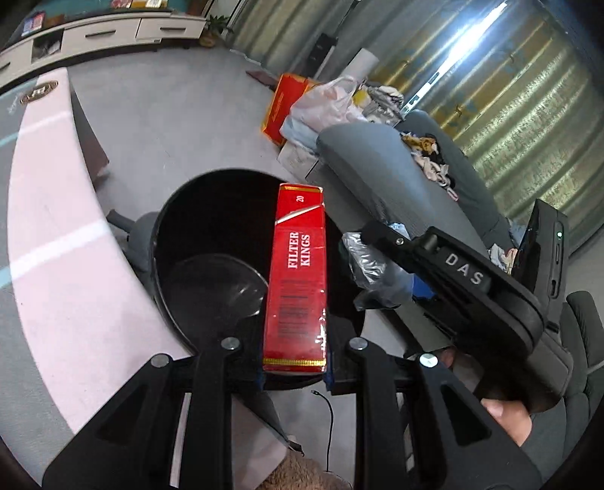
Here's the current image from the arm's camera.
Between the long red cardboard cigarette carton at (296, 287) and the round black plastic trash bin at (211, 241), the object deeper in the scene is the round black plastic trash bin.
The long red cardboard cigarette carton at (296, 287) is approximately 2.4cm in width.
